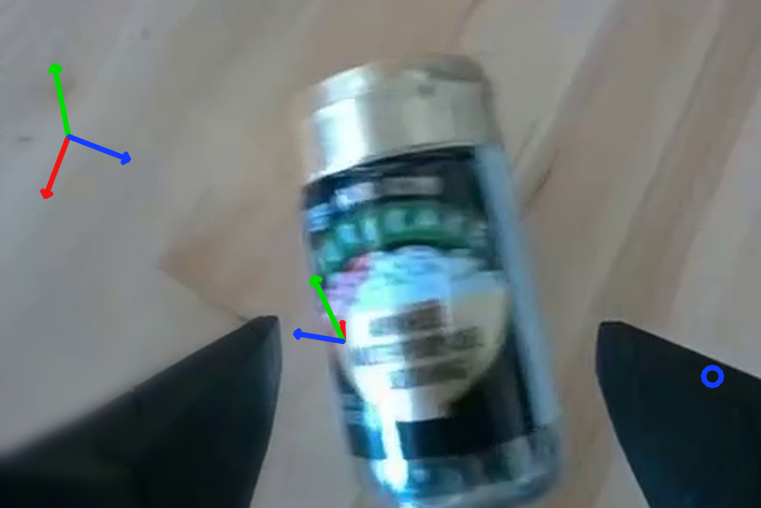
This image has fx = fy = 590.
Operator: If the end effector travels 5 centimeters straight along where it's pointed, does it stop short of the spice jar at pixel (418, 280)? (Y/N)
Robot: N
